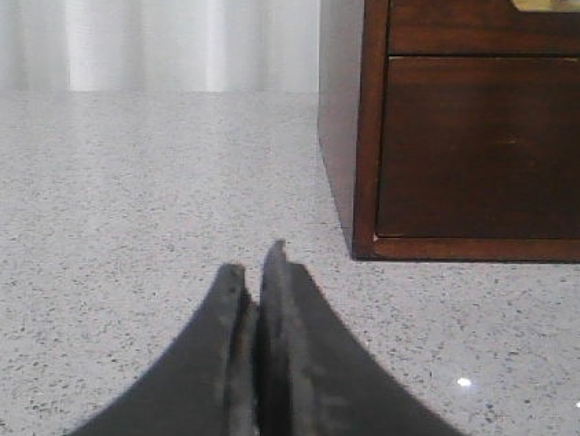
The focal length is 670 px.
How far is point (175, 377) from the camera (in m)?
0.075
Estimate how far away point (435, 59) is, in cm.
34.4
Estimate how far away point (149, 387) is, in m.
0.073
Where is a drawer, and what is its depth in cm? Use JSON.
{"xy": [506, 147], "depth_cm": 35.8}
